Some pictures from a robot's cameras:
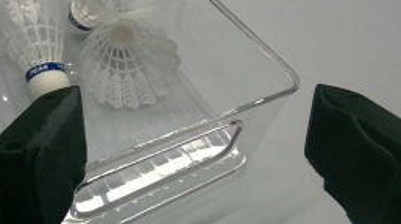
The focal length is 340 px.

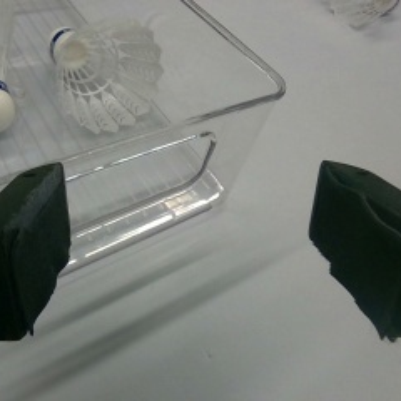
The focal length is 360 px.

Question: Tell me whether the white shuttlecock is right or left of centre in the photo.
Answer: Left

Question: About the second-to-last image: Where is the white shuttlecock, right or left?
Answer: Left

